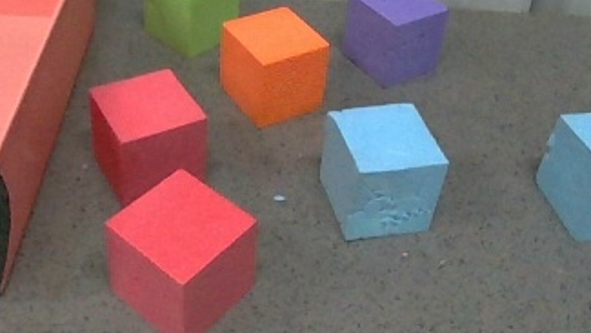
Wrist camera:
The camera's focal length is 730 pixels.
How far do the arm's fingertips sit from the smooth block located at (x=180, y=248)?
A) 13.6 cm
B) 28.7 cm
B
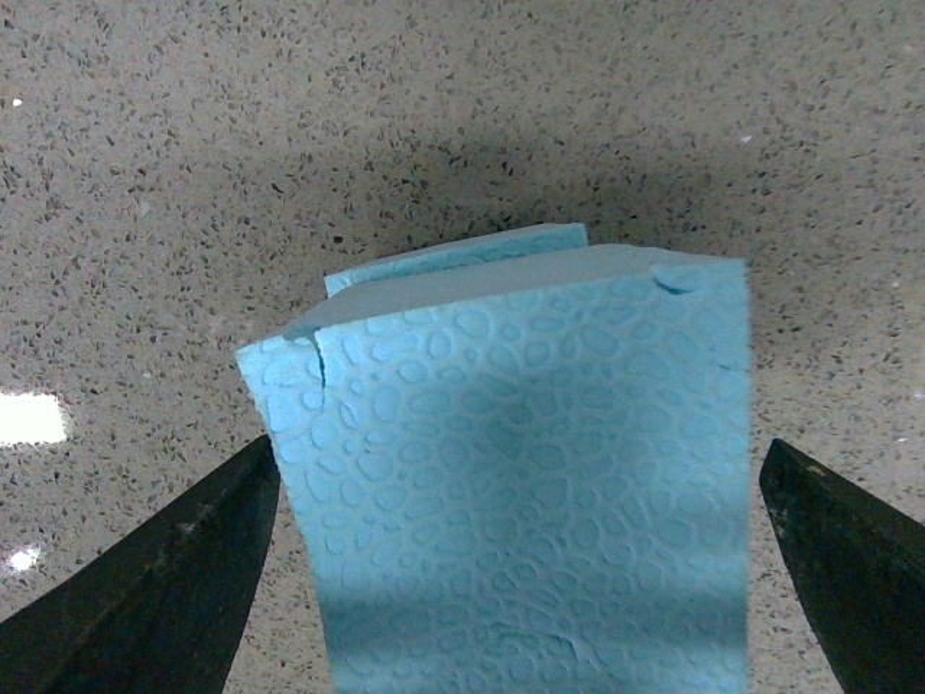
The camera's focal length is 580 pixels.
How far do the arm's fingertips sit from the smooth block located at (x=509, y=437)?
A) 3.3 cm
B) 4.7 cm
A
